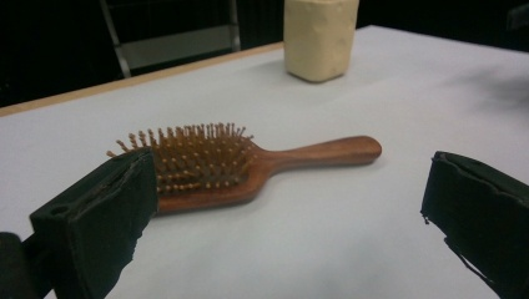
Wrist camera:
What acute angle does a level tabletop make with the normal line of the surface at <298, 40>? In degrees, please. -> 2
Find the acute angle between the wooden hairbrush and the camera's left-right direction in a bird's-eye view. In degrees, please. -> 18
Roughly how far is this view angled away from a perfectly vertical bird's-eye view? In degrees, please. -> 54
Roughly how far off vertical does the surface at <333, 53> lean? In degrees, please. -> 2
